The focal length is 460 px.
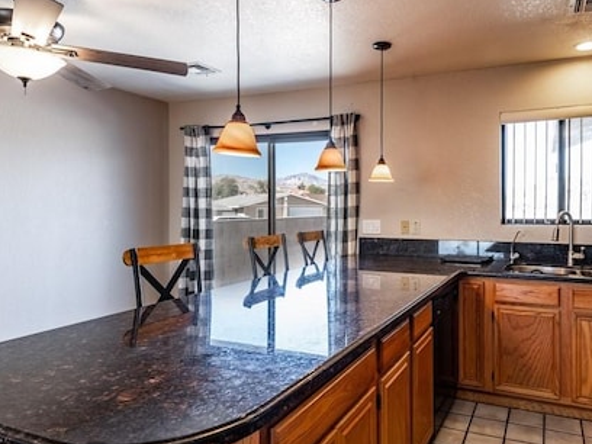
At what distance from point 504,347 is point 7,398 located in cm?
264

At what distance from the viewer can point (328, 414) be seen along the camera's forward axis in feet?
4.01

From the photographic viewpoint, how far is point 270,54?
3.24 metres

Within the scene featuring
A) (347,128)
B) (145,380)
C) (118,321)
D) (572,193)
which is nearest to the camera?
(145,380)

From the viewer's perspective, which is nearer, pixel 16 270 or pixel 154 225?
pixel 16 270

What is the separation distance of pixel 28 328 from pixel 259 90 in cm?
265

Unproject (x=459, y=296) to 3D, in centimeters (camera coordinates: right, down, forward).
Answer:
(106, 48, 287)

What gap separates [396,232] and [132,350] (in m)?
2.73

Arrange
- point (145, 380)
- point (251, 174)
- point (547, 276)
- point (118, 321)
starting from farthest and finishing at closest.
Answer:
point (251, 174), point (547, 276), point (118, 321), point (145, 380)

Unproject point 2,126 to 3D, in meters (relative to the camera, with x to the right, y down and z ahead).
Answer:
(-2.07, -0.67, 3.57)

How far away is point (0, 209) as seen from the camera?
11.6 feet

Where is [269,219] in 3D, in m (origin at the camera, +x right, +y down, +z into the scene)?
(-0.24, -0.02, 4.55)

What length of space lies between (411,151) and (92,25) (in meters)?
2.32

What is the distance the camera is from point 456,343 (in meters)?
2.82

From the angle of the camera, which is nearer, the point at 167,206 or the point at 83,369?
the point at 83,369

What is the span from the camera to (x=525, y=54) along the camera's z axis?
301cm

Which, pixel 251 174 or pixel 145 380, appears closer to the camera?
pixel 145 380

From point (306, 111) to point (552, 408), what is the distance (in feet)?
9.76

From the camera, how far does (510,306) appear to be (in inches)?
108

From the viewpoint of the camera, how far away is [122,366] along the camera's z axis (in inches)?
48.0

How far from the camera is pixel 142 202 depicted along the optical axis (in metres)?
4.66

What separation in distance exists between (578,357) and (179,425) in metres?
2.58

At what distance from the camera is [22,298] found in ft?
12.0
